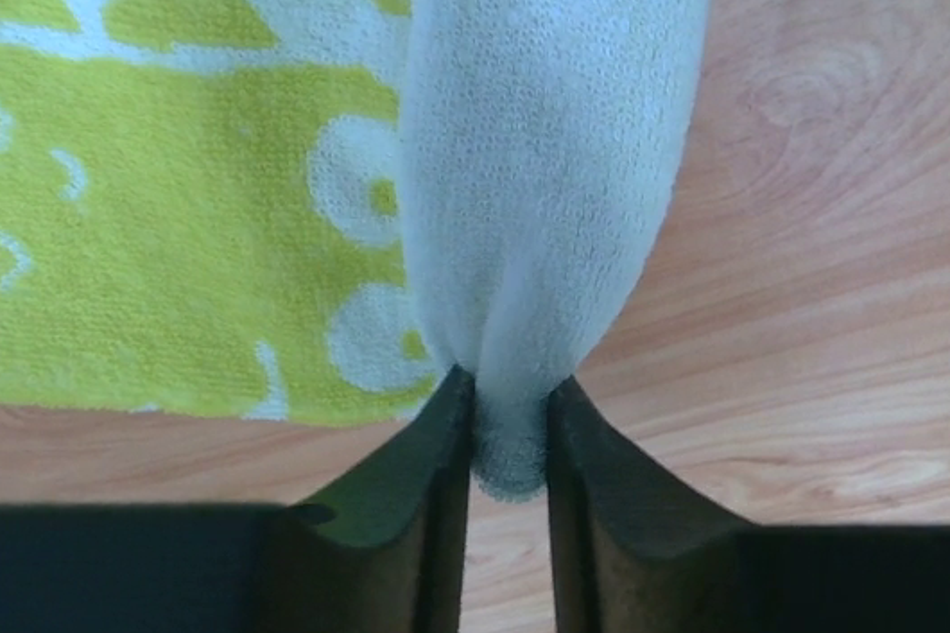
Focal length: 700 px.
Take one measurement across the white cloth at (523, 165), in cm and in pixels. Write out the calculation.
Real size ≈ 4.7 cm
Opposite edges: (403, 150), (672, 184)
Apparent size = √((672 − 403)² + (184 − 150)²) = 271 px
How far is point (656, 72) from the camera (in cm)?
11.1
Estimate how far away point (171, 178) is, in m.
0.132
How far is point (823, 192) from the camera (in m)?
0.133
